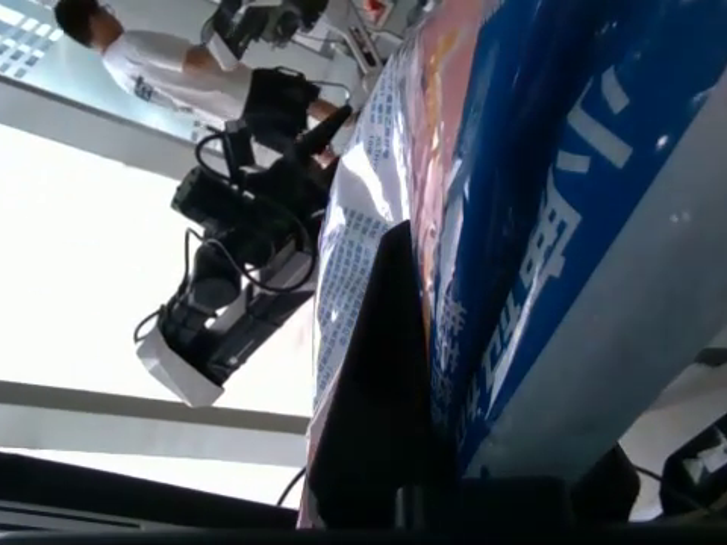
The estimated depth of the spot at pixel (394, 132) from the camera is 4.7 in.
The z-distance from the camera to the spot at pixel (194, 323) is 27.8 in.
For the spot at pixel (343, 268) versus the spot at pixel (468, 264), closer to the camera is the spot at pixel (468, 264).
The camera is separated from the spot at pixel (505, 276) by 2.7 in.
